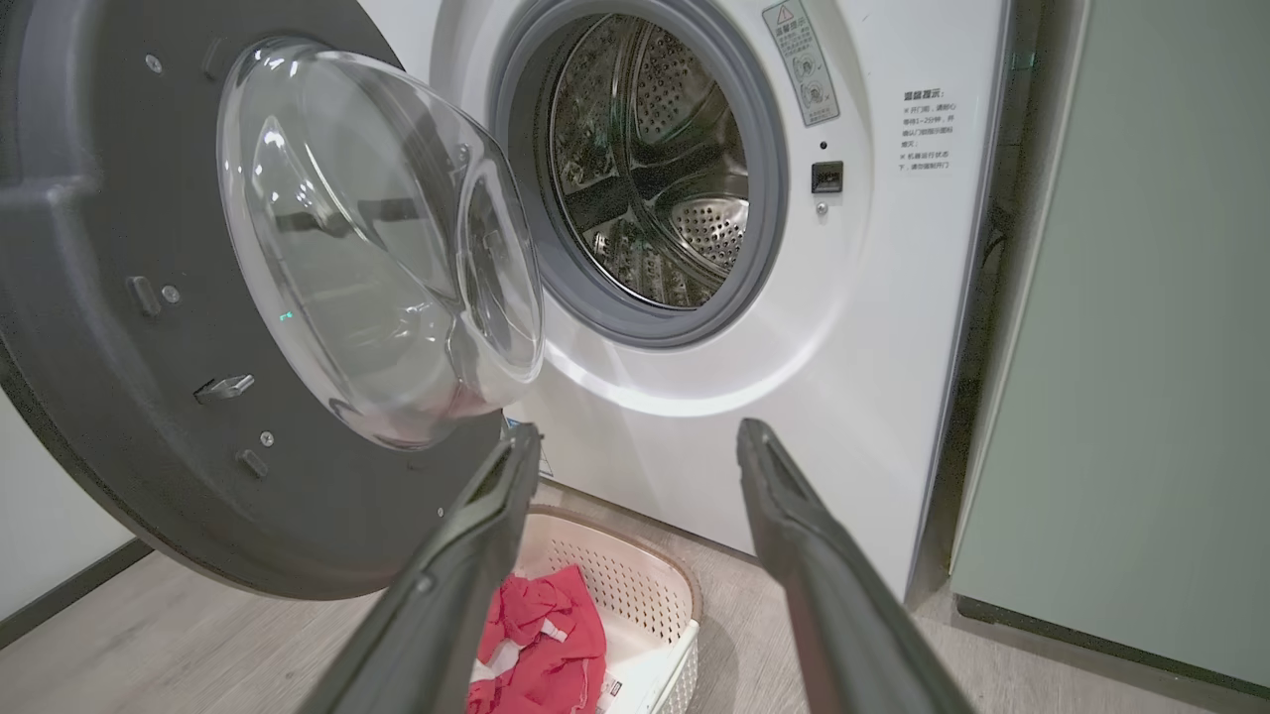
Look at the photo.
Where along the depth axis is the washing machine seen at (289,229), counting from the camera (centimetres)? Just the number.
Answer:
23.5
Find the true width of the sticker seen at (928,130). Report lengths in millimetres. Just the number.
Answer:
33
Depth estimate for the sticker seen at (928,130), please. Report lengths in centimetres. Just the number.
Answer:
29.4
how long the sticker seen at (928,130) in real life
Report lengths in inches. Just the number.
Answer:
2.0
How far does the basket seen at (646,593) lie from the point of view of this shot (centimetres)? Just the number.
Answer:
54.1
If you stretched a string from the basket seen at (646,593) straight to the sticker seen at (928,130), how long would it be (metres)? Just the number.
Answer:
0.500
